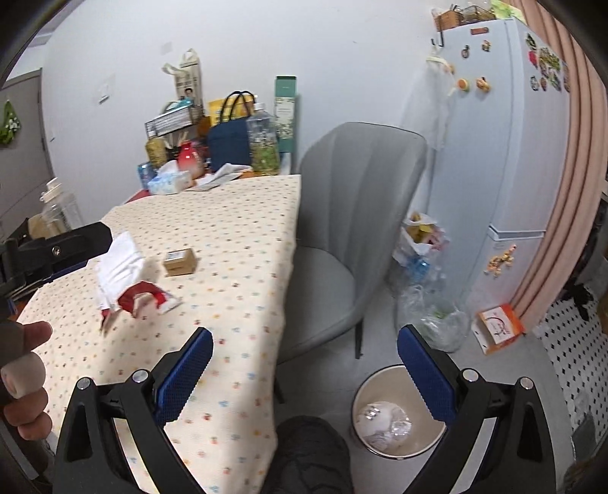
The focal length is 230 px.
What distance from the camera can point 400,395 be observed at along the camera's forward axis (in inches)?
22.56

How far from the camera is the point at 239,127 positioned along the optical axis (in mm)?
661

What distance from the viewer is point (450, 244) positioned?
994 millimetres

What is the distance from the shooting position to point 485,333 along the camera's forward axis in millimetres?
876

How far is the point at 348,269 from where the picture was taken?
0.778 metres

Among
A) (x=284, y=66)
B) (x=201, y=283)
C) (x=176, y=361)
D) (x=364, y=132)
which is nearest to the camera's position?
(x=176, y=361)

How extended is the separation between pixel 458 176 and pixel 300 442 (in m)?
1.116

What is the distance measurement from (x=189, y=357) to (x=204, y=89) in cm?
119.4

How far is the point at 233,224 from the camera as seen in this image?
444 millimetres

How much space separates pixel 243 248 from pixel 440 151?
108.3 centimetres

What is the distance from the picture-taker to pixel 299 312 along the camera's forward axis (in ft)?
2.123

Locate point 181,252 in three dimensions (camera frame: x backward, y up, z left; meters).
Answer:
(-0.330, 0.013, 0.192)

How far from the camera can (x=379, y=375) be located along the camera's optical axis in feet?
1.651

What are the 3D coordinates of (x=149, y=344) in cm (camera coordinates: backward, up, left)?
(-22.9, -10.3, 19.0)

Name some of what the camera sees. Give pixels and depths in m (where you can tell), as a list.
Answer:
- knee [307, 452]: 0.279 m
- crumpled white tissue [119, 260]: 0.279 m
- white fridge [505, 151]
- round waste bin [399, 412]: 0.580 m
- dotted tablecloth [227, 227]: 0.436 m
- small brown cardboard box [179, 262]: 0.316 m

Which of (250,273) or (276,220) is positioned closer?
(250,273)

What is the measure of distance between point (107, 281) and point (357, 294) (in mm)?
585

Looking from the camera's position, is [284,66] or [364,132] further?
[284,66]
